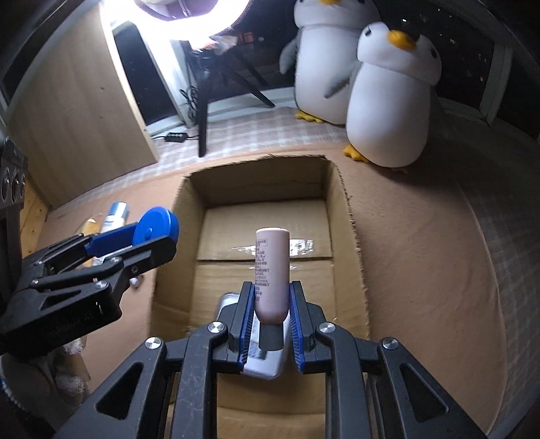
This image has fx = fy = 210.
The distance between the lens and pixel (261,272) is 0.112 m.
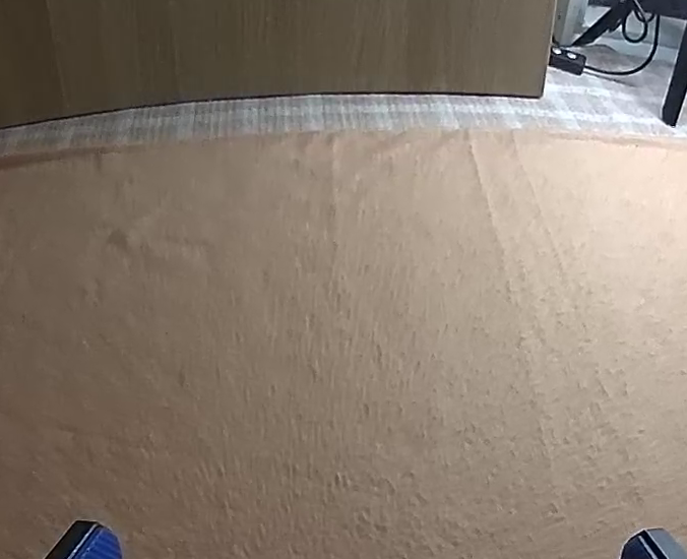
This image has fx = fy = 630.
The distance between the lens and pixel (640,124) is 0.461 m.
